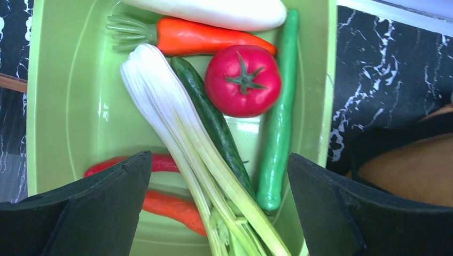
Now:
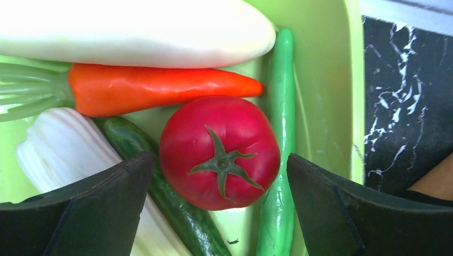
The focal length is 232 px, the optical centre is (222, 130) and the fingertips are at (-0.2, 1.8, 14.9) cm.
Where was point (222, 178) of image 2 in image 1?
[243, 89]
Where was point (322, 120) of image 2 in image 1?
[313, 67]
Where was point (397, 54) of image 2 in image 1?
[379, 39]
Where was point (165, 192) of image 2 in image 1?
[204, 107]
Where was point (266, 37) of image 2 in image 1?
[279, 12]
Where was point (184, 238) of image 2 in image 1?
[213, 140]
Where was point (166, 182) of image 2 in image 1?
[205, 99]
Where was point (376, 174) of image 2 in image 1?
[358, 128]
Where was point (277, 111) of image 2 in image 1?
[283, 63]
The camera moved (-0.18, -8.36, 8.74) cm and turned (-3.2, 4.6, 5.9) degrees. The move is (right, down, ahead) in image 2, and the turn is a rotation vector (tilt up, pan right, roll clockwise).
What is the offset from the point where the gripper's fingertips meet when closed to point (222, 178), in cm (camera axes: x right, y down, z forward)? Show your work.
Match in image 1: (243, 89)
Lens distortion: small
With the camera's turn undone = (243, 89) rotated by (3.2, -4.6, -5.9) degrees = (219, 75)
Disparity in y = 75 - 178 = -103 px
Pixels from centre = 75 - 130 = -55 px
Depth = (focal length * move down - pixels from centre * move ahead) / disparity = (232 * (-8.36) - (-55) * 8.74) / (-103) = (-1939.52 - (-480.7)) / (-103) = -1458.82 / (-103) = 14.2 cm
Right of the camera = (x - centre x) * depth / focal length = (222 - 222) * 14.2 / 232 = 0.0 cm
Down from the camera = (y - centre y) * depth / focal length = (178 - 130) * 14.2 / 232 = 2.9 cm
Offset = (right, down, depth) - fingertips = (0.0, 2.9, 14.2) - (-0.2, 1.8, 14.9) = (0.2, 1.1, -0.7) cm
If I closed now, would that point be between the fingertips? yes
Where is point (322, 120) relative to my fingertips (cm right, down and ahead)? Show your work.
Match in image 1: (313, 67)
Lens distortion: small
With the camera's turn undone = (313, 67) rotated by (3.2, -4.6, -5.9) degrees = (286, 47)
Disparity in y = 47 - 120 = -73 px
Pixels from centre = 47 - 130 = -83 px
Depth = (focal length * move down - pixels from centre * move ahead) / disparity = (232 * (-8.36) - (-83) * 8.74) / (-73) = (-1939.52 - (-725.42)) / (-73) = -1214.1 / (-73) = 16.6 cm
Right of the camera = (x - centre x) * depth / focal length = (322 - 222) * 16.6 / 232 = 7.2 cm
Down from the camera = (y - centre y) * depth / focal length = (120 - 130) * 16.6 / 232 = -0.7 cm
Offset = (right, down, depth) - fingertips = (7.2, -0.7, 16.6) - (-0.2, 1.8, 14.9) = (7.4, -2.5, 1.7) cm
If I closed now, would that point be between the fingertips? no
